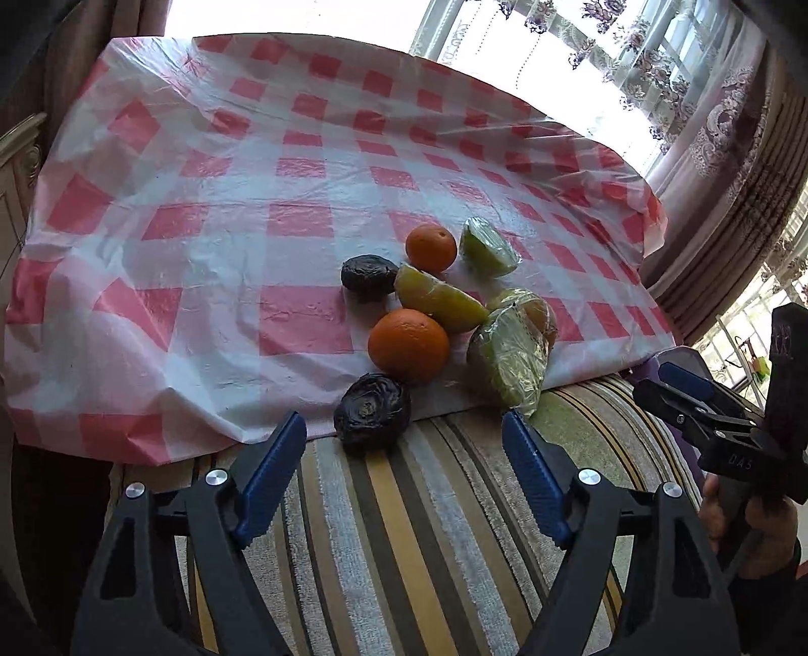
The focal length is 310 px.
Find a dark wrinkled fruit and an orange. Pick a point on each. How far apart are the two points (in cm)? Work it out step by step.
Dark wrinkled fruit: pixel (371, 415), depth ≈ 14.1 cm
Orange: pixel (408, 344), depth ≈ 15.2 cm
Difference in the image plane ≈ 3.7 cm
Depth difference = 15.2 - 14.1 = 1.1 cm
Distance = √(difference in the image plane² + depth difference²) = √(3.7² + 1.1²) = 3.9 cm
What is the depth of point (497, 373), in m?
0.157
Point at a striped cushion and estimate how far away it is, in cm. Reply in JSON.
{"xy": [416, 547], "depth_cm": 10.4}
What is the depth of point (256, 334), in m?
0.167
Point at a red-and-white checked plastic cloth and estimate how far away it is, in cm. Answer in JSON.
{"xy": [211, 180], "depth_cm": 24.4}
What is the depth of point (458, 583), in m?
0.093
